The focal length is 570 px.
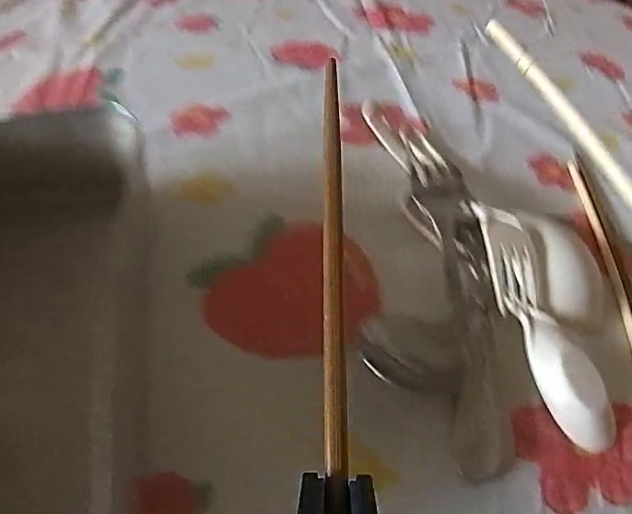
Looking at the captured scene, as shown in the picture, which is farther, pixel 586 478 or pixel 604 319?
pixel 604 319

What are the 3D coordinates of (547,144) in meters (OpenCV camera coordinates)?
(0.150, -0.078, 0.346)

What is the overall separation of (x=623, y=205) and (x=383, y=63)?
7.64 inches

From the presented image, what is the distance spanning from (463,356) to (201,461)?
0.371 feet

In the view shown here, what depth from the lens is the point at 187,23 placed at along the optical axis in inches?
16.84

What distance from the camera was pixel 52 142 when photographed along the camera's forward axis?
250mm

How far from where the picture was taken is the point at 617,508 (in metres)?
0.183

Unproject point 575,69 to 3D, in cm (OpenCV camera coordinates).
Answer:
(22.0, -17.1, 43.9)

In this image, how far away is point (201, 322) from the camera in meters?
0.231

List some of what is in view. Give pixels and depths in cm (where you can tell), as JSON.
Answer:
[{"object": "slim brown chopstick", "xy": [334, 278]}, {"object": "flowered cloth", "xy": [247, 29], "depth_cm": 42.1}]

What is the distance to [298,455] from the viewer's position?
0.194 m

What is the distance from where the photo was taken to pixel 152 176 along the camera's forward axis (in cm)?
29.3

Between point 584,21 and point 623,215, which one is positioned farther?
point 584,21

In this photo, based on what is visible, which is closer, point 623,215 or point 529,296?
point 529,296

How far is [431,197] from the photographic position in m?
0.266

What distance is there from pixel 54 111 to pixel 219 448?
0.171 meters

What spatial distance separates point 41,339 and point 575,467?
0.742ft

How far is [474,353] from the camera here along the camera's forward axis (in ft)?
0.747
